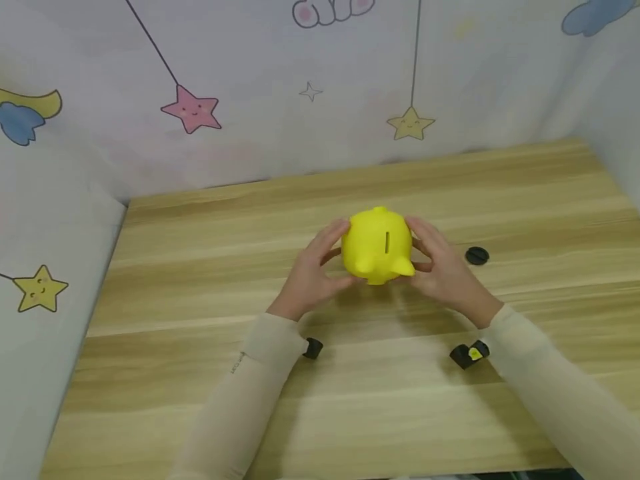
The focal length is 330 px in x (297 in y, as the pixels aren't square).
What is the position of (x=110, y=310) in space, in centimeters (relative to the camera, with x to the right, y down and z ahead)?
(-38.6, 14.4, 60.4)

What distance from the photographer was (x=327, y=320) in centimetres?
53.4

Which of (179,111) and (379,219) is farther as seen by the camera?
(179,111)

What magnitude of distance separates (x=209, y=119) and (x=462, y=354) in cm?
59.6

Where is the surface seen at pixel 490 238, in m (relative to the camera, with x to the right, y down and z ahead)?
(0.302, -0.002, 0.576)

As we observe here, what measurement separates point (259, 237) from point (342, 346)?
0.266 metres

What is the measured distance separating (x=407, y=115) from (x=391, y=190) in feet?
0.519

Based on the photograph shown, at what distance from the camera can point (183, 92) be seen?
0.560 meters

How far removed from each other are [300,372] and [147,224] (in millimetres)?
481

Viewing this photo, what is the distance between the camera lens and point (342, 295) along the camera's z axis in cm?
55.4

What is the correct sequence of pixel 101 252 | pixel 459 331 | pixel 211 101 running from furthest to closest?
pixel 101 252 → pixel 211 101 → pixel 459 331

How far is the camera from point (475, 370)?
1.564ft

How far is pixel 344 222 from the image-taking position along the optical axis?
45.2 centimetres

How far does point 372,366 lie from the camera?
486mm

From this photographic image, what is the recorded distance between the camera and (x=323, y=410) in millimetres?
458

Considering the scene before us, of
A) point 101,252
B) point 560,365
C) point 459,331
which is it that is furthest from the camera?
point 101,252

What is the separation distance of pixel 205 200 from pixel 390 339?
1.602 ft

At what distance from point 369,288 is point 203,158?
1.449 feet

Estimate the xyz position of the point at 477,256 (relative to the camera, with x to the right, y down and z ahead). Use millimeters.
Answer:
(273, 32, 567)

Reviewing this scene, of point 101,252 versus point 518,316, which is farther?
point 101,252

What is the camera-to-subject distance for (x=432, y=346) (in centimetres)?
49.7

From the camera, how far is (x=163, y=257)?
0.636 m

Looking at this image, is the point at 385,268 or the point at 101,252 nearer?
the point at 385,268
